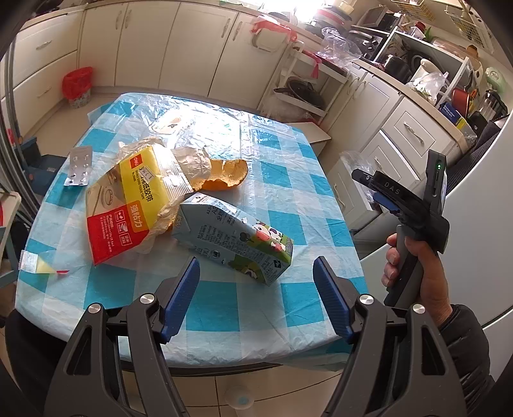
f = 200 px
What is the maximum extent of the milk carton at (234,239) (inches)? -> 4.8in
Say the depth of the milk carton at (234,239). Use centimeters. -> 19.7cm
